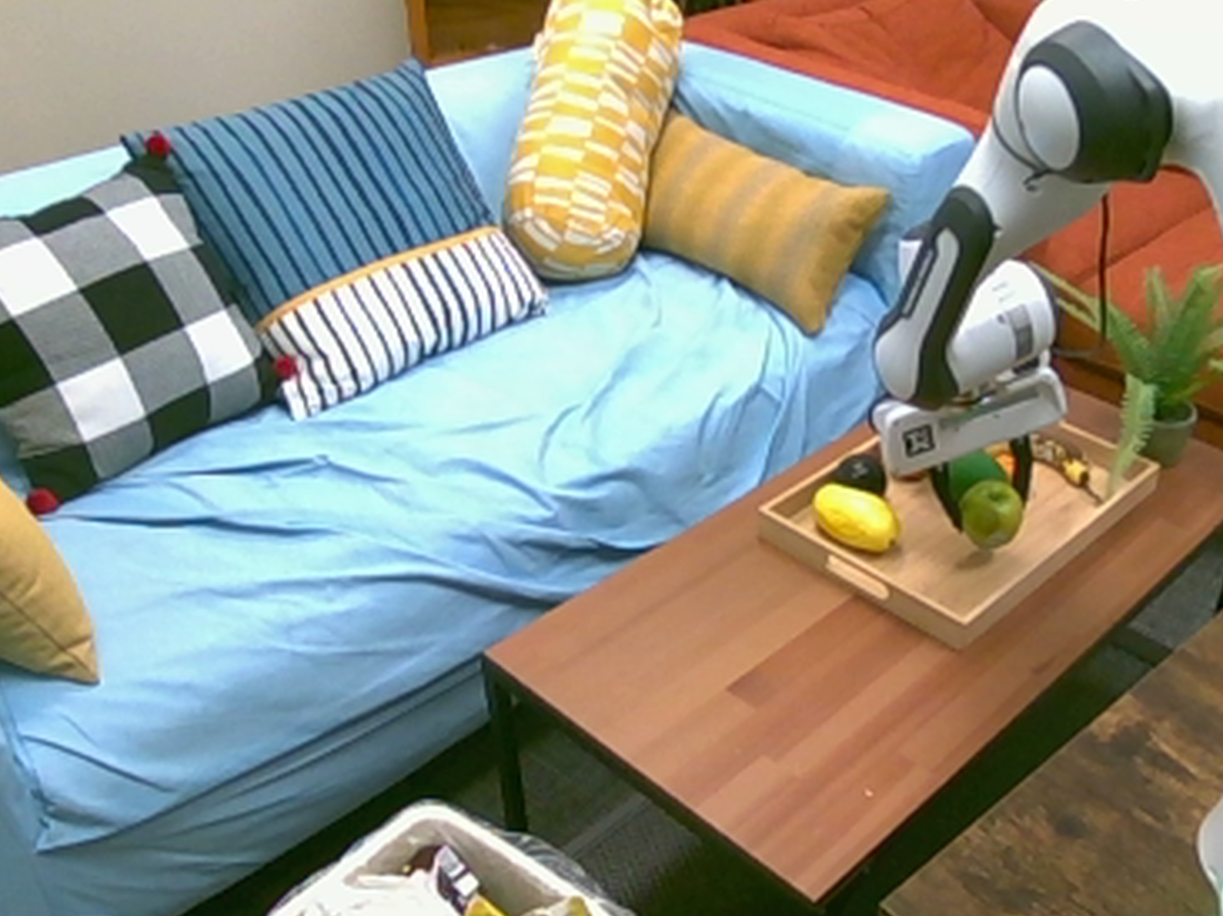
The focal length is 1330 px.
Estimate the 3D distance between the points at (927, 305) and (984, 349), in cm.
8.4
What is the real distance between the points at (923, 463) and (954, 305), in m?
0.30
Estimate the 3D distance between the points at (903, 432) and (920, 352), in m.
0.20
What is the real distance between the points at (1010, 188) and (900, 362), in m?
0.21
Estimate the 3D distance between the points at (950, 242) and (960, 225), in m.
0.02
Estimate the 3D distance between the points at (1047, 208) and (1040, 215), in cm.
0.8
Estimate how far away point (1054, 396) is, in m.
1.39
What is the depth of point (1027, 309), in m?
1.22
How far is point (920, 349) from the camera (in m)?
1.18
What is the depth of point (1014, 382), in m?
1.36
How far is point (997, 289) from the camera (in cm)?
122.2
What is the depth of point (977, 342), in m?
1.20
